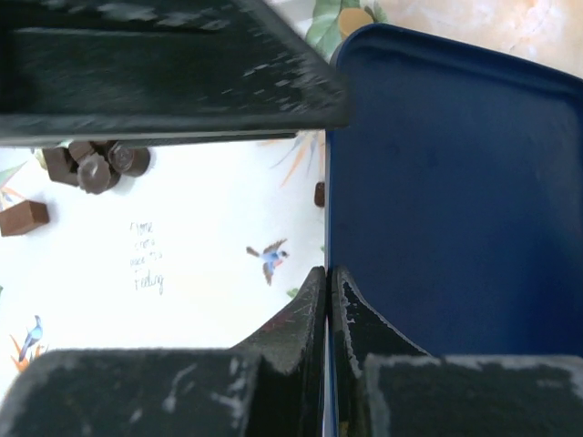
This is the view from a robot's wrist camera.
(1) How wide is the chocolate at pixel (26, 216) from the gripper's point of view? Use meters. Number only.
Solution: 0.024
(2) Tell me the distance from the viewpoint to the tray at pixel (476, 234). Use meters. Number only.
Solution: 0.188
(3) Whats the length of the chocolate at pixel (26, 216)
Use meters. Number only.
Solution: 0.038
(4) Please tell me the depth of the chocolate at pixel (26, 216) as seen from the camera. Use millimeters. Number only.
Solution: 314
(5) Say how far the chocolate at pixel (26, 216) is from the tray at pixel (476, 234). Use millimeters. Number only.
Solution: 342
